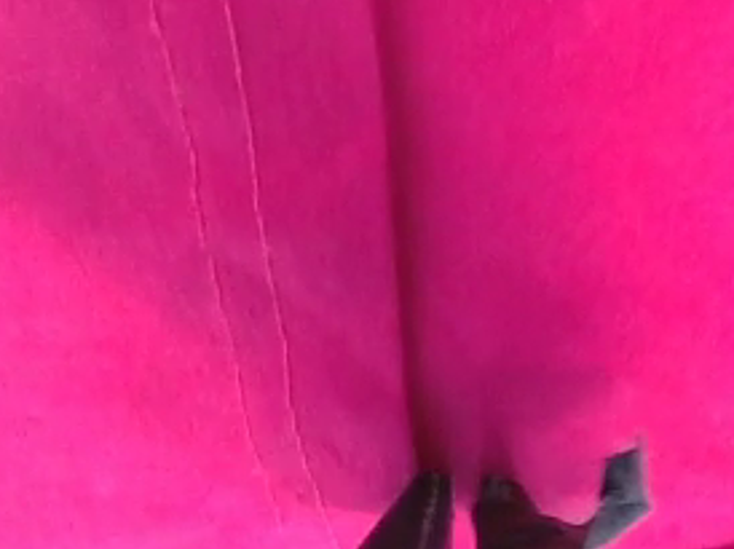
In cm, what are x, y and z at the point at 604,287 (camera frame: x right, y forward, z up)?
(2.6, 11.5, -0.2)

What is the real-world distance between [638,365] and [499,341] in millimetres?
16

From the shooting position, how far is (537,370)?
0.122 m

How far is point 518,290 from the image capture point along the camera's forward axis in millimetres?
117

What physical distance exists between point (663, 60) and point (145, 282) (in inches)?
2.55

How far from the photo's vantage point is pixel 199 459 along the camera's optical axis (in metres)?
0.139

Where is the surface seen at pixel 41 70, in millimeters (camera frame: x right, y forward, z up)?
(-34, 118, 21)

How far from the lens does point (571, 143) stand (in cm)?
10.7

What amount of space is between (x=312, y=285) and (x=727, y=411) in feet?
0.166

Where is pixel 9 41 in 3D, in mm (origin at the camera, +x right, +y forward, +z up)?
(-37, 117, 24)

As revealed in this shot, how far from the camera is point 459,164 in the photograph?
111 millimetres

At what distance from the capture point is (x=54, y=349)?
0.135 metres

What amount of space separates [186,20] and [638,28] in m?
0.045

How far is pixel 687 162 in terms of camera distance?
0.346ft

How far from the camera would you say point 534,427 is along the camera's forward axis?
12.6 centimetres

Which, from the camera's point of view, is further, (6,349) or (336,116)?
(6,349)

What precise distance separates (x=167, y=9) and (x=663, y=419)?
71 mm

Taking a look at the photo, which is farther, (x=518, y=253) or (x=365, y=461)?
(x=365, y=461)

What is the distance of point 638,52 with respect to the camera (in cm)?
10.1

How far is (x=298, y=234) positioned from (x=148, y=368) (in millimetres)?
29

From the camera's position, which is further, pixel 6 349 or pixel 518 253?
pixel 6 349
